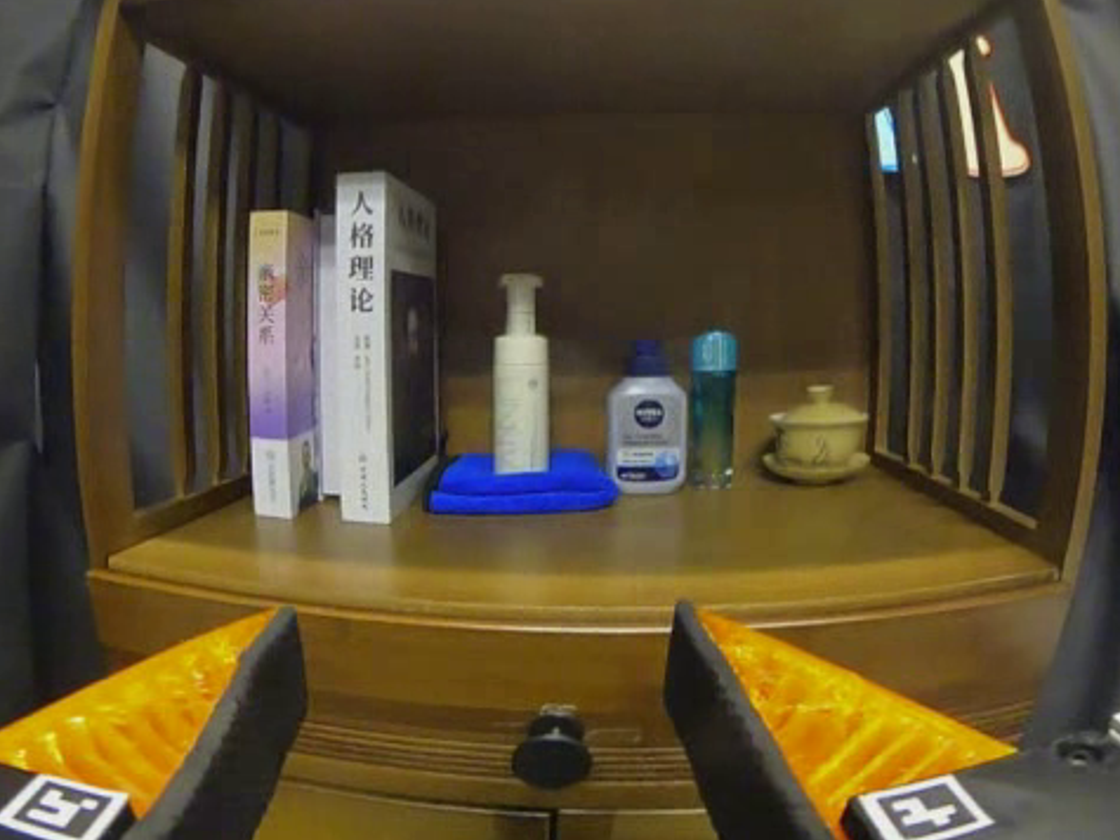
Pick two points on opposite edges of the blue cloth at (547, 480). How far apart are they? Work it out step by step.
Real size ~ 12.8 cm
Edge pixels: (431, 487), (610, 477)
Apparent size = sqrt((610 - 431)**2 + (487 - 477)**2) = 179 px
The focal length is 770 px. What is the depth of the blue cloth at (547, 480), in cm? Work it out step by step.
Depth = focal length * real size / apparent size = 770 * 12.8 / 179 = 55.1 cm
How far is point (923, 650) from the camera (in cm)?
31.6
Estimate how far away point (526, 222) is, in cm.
71.3
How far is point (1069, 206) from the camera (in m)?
0.311
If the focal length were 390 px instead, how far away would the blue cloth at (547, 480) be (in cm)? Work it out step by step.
Depth = focal length * real size / apparent size = 390 * 12.8 / 179 = 27.9 cm
